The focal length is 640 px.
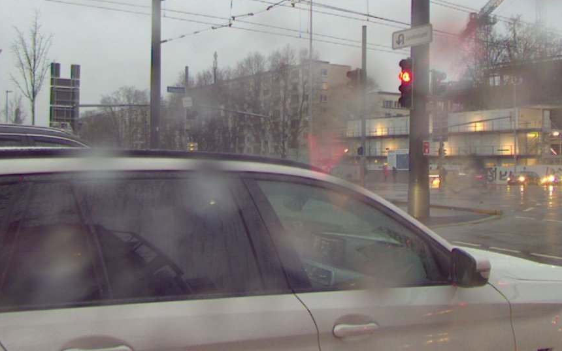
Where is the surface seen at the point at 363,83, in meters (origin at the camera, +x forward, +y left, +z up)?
(16.46, -2.05, 2.25)

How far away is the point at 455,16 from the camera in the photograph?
14629 mm

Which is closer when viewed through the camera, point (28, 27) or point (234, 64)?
point (28, 27)

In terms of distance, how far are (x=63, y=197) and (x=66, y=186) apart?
0.17 feet

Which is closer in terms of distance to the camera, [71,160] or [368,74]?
[71,160]

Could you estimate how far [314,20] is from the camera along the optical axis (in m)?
15.2

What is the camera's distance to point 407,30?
15.0 m

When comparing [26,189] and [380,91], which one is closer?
[26,189]

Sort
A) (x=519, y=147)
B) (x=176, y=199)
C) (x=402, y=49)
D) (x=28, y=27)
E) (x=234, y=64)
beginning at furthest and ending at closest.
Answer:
1. (x=519, y=147)
2. (x=234, y=64)
3. (x=28, y=27)
4. (x=402, y=49)
5. (x=176, y=199)

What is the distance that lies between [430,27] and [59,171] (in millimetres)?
13483

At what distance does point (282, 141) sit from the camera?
55443 millimetres

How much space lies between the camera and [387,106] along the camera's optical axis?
51.0 feet

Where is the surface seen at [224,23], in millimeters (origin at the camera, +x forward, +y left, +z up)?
(23012, 2058, 5290)

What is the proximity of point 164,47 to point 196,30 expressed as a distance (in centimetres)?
129

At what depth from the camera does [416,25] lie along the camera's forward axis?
48.5ft

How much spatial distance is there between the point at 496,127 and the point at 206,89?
2456 inches

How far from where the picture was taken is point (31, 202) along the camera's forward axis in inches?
78.5

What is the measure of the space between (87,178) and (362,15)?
13.6 meters

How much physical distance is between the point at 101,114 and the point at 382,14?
13700 millimetres

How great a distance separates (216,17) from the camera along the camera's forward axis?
901 inches

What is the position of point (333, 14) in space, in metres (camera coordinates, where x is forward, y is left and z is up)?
(15.18, -1.22, 3.65)

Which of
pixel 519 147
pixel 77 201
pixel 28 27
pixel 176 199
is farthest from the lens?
pixel 519 147

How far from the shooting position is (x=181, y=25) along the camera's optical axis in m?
22.8
